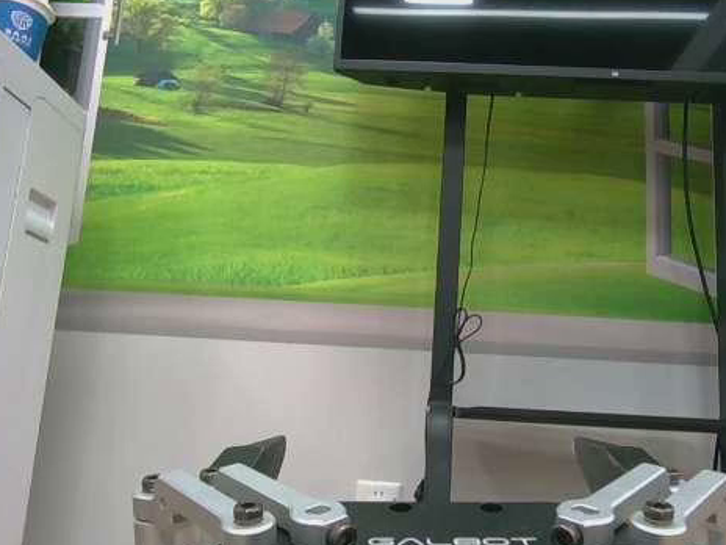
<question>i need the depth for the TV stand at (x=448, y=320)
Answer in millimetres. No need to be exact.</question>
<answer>Looks like 1080 mm.</answer>
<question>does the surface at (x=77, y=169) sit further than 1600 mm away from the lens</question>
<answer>No</answer>
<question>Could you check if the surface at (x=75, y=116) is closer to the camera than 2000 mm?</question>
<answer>Yes</answer>
